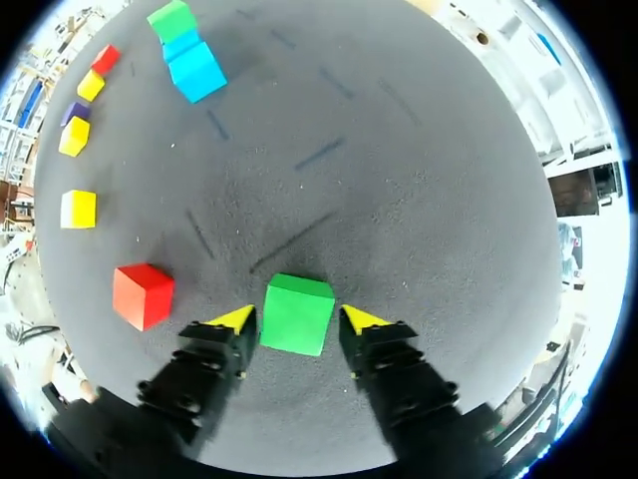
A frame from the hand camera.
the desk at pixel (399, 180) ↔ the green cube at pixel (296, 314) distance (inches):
3.7
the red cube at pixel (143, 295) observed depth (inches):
3.4
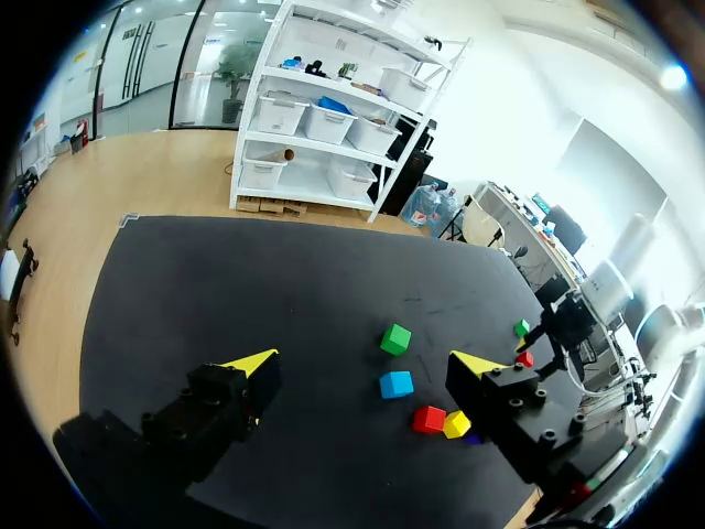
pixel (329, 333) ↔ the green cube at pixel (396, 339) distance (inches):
3.5
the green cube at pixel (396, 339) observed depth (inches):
12.0
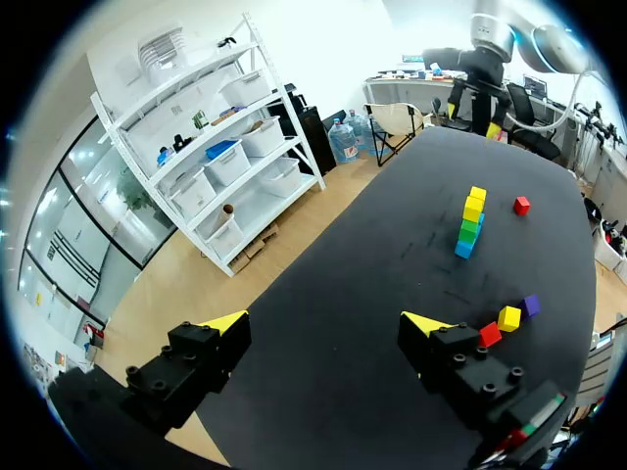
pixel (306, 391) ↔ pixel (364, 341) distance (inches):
4.8
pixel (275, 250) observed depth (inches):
61.0
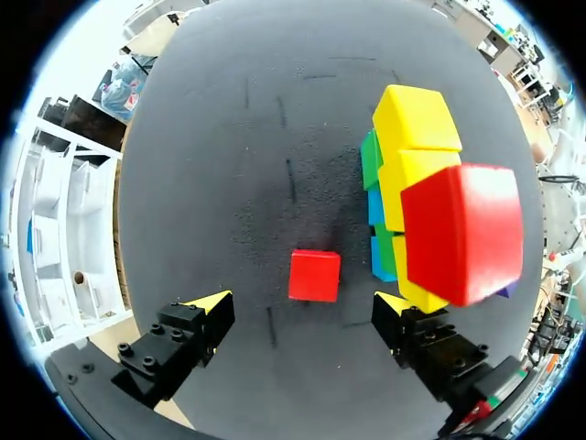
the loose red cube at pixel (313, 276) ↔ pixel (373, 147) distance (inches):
3.4
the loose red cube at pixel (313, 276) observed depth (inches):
4.6
